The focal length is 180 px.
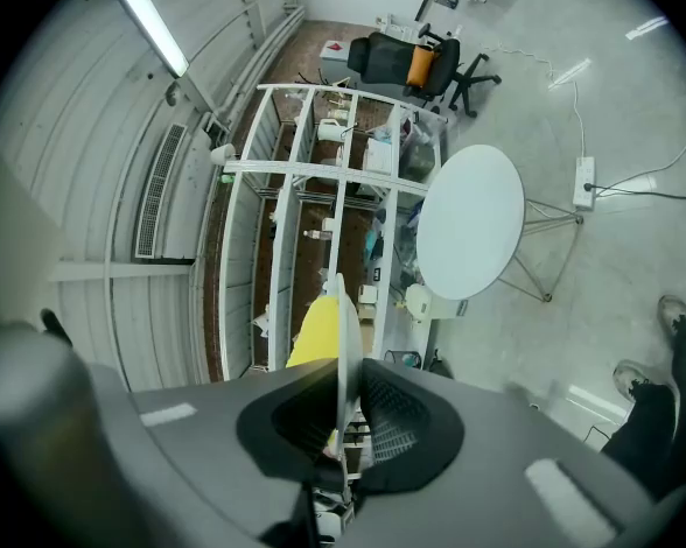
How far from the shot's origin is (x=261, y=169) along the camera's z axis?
3.942ft

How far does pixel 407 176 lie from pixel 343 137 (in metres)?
0.711

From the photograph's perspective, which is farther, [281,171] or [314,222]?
[314,222]

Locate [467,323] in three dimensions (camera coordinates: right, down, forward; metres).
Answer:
(0.898, 0.365, 1.082)

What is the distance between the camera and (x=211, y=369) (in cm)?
185.4

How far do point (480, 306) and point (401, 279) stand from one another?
871mm

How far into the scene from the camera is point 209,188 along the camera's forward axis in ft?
5.387

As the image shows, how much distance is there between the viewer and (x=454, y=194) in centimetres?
48.0

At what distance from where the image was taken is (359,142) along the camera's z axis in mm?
1840

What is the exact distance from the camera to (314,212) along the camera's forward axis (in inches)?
73.58

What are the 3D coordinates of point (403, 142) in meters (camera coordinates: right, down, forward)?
(0.555, -1.258, 1.393)

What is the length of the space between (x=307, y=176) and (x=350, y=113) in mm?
717

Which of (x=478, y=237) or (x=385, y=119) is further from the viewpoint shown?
(x=385, y=119)

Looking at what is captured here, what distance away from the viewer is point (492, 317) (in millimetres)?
875

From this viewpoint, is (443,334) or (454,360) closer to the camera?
(454,360)

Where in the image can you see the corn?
(317, 331)

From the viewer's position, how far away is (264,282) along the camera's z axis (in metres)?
1.859

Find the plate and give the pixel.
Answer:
(342,329)

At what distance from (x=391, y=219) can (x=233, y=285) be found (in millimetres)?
1427
